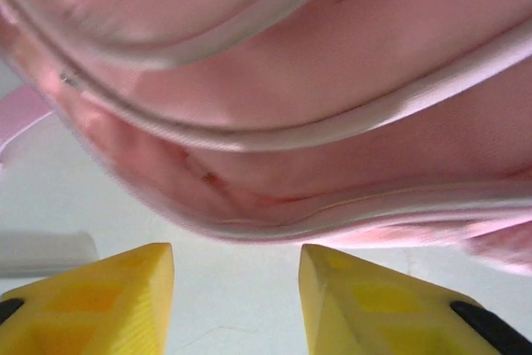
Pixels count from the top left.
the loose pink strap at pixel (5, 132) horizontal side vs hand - Left
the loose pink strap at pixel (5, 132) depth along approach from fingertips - 0.13 m
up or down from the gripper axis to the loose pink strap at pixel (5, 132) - Down
